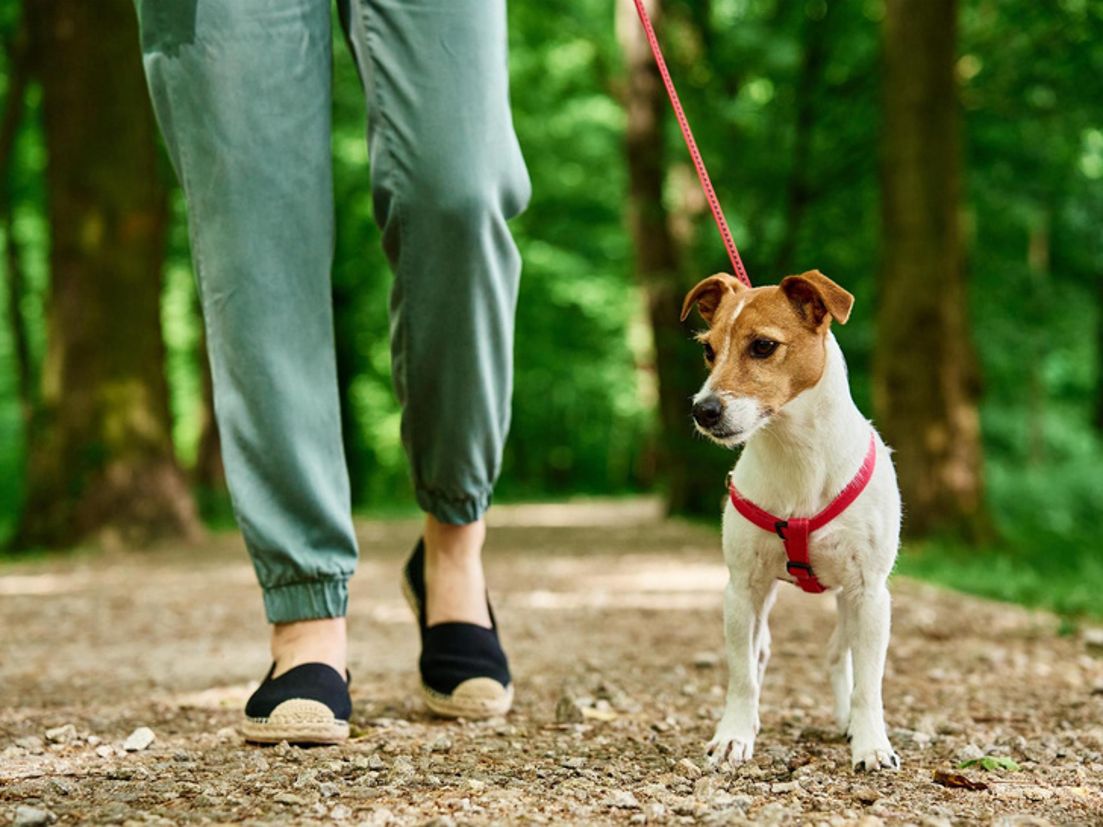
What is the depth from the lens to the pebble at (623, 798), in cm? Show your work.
Edges: (603, 800), (639, 805)
True size across the line of sight ~ 6.8 cm
Apparent size = sqrt((639 - 603)**2 + (805 - 800)**2) = 36 px
Focal length ~ 1160 px
Depth = focal length * true size / apparent size = 1160 * 6.8 / 36 = 219.1 cm
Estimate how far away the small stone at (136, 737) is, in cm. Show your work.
Edges: (150, 728), (126, 751)
True size across the line of sight ~ 7.5 cm
Apparent size = sqrt((150 - 126)**2 + (751 - 728)**2) = 33 px
Depth = focal length * true size / apparent size = 1160 * 7.5 / 33 = 263.6 cm
